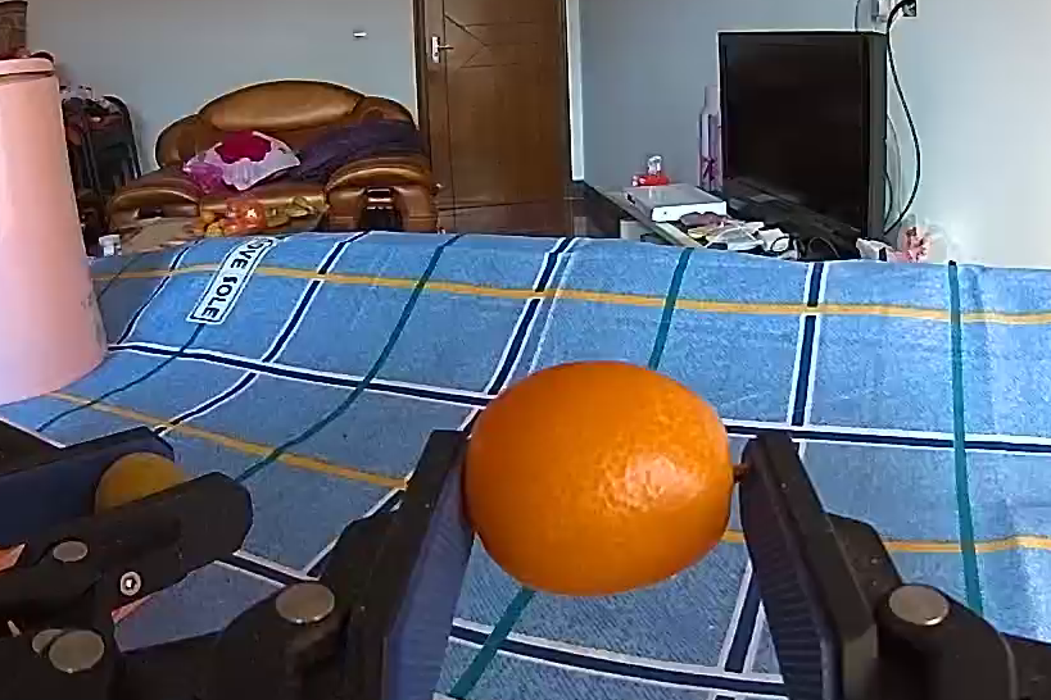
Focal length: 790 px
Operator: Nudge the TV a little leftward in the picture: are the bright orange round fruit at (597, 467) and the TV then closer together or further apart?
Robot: Closer together.
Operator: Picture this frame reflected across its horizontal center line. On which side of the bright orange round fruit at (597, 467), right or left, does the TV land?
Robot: Right.
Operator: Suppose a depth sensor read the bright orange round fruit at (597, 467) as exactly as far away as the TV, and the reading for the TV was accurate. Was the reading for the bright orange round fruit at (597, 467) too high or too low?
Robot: Too high.
